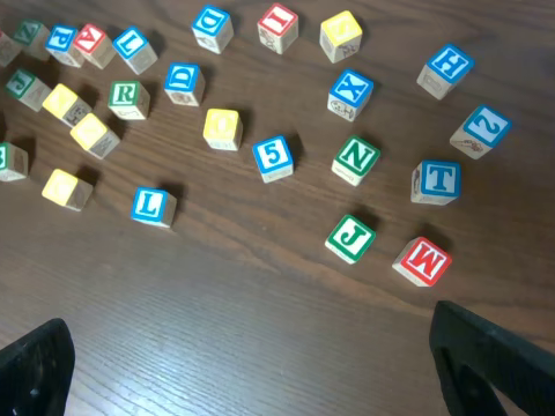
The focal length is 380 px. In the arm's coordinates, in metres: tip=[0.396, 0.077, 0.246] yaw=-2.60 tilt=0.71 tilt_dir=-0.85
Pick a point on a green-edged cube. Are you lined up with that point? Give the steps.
Green-edged cube: at (350, 238)
Where the gripper would land if it went straight down: (283, 319)
Offset right in the image ≈ 0.060 m
Offset up in the image ≈ 0.067 m
Image right, in the arm's axes = (cos(yaw), sin(yaw)) = (cos(-2.60), sin(-2.60)) = (-0.857, -0.516)
Image up, in the arm's axes = (-sin(yaw), cos(yaw)) = (0.516, -0.857)
Move = offset right × image right + offset up × image up = 0.060 × (-0.857, -0.516) + 0.067 × (0.516, -0.857) = (-0.017, -0.088) m
New position = tip + move = (0.396, 0.077) + (-0.017, -0.088) = (0.379, -0.011) m
Length of the move = √((-0.017)² + (-0.088)²) = 0.090 m
Lined up (within 0.02 m)? 0.090 ≥ 0.02, so no
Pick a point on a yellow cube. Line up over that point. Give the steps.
Yellow cube: at (222, 131)
Where the gripper would land if it went straight down: (283, 319)
Offset right in the image ≈ -0.052 m
Offset up in the image ≈ 0.170 m
Image right, in the arm's axes = (cos(yaw), sin(yaw)) = (cos(-2.60), sin(-2.60)) = (-0.857, -0.516)
Image up, in the arm's axes = (-sin(yaw), cos(yaw)) = (0.516, -0.857)
Move = offset right × image right + offset up × image up = -0.052 × (-0.857, -0.516) + 0.170 × (0.516, -0.857) = (0.132, -0.119) m
New position = tip + move = (0.396, 0.077) + (0.132, -0.119) = (0.528, -0.042) m
Length of the move = √(0.132² + (-0.119)²) = 0.178 m
Lined up already (within 0.02 m)? 0.178 ≥ 0.02, so no
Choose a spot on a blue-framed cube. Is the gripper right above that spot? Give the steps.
Blue-framed cube: at (350, 93)
Where the gripper would land if it went straight down: (283, 319)
Offset right in the image ≈ 0.068 m
Offset up in the image ≈ 0.200 m
Image right, in the arm's axes = (cos(yaw), sin(yaw)) = (cos(-2.60), sin(-2.60)) = (-0.857, -0.516)
Image up, in the arm's axes = (-sin(yaw), cos(yaw)) = (0.516, -0.857)
Move = offset right × image right + offset up × image up = 0.068 × (-0.857, -0.516) + 0.200 × (0.516, -0.857) = (0.045, -0.206) m
New position = tip + move = (0.396, 0.077) + (0.045, -0.206) = (0.441, -0.129) m
Length of the move = √(0.045² + (-0.206)²) = 0.211 m
Lined up (within 0.02 m)? 0.211 ≥ 0.02, so no
